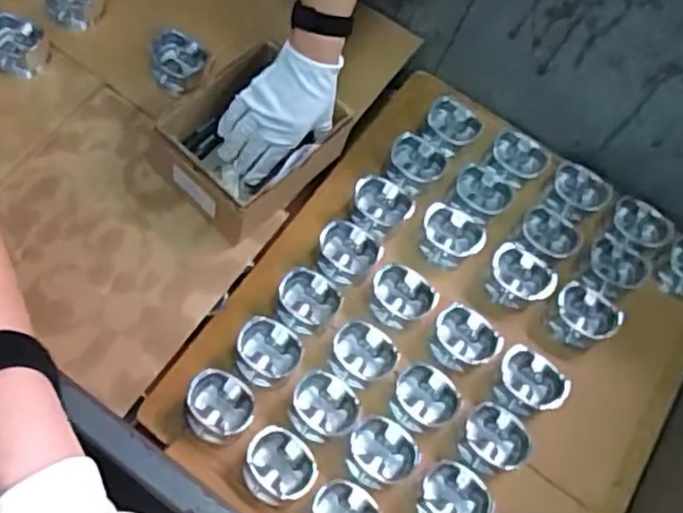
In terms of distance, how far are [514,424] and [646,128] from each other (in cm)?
42.0

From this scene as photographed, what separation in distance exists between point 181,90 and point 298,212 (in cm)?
22.0

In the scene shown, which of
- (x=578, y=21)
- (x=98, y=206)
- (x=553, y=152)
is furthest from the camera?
(x=553, y=152)

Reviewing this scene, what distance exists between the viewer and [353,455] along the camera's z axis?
2.542ft

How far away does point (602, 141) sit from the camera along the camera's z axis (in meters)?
0.980

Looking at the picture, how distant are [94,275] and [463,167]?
50.4 cm

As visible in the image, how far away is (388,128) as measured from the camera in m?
0.967

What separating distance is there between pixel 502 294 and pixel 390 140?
0.256 m

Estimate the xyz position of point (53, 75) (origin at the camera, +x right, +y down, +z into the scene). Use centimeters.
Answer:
(-37.9, -23.8, 87.4)

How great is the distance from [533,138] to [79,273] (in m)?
0.649

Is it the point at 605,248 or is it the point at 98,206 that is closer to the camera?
the point at 98,206

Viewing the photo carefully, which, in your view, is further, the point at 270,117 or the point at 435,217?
the point at 435,217

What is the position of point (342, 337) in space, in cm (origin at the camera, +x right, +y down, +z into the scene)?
(0.0, 9.5, 82.0)

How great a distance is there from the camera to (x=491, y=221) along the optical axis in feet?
3.041

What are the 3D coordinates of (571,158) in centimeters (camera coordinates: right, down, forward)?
(32.1, -13.9, 102.1)

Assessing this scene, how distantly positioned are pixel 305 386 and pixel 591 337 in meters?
0.353

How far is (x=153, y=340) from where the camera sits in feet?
2.473

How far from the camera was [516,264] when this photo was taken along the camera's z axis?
908 millimetres

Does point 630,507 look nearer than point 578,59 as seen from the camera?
Yes

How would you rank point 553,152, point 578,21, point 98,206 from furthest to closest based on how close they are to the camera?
point 553,152
point 578,21
point 98,206

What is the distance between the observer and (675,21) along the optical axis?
819 millimetres

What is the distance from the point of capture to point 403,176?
3.079ft

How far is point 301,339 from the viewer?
0.827 meters
